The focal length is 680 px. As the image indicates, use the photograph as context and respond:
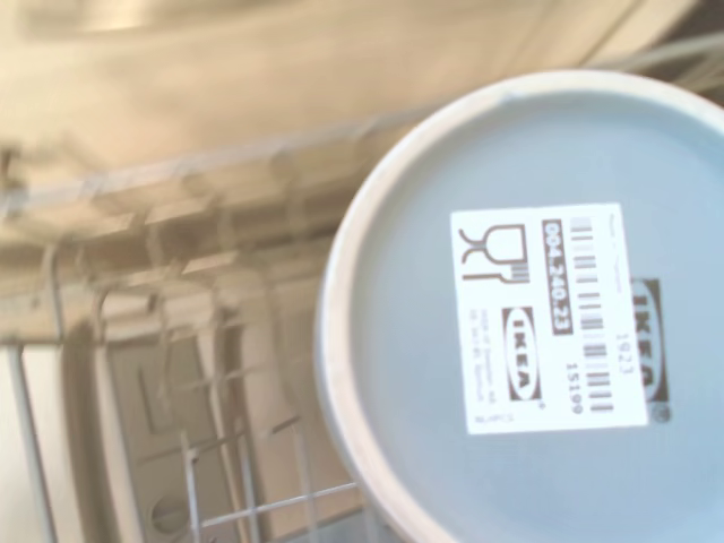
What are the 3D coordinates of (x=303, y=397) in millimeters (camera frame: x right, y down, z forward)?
(-62, 112, 620)

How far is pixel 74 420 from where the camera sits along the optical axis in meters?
0.569

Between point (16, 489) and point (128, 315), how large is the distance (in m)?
0.162

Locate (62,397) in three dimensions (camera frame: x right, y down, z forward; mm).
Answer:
(-256, 101, 566)

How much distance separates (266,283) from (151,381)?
0.132 m

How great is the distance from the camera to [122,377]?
590 mm

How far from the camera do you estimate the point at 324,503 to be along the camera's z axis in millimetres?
618

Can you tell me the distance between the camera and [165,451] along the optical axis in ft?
1.934

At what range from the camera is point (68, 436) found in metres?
0.563

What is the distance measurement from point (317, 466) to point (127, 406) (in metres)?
0.174

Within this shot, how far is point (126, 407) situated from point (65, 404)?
0.157 feet

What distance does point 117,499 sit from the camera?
579 millimetres

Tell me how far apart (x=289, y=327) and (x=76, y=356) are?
0.596 ft

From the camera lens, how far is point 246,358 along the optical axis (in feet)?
2.036

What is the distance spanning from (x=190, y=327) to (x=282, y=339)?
8.2cm

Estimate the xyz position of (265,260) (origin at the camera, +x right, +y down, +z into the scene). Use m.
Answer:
(-0.100, -0.014, 0.634)

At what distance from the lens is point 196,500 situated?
590 mm

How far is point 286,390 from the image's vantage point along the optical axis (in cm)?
62.0
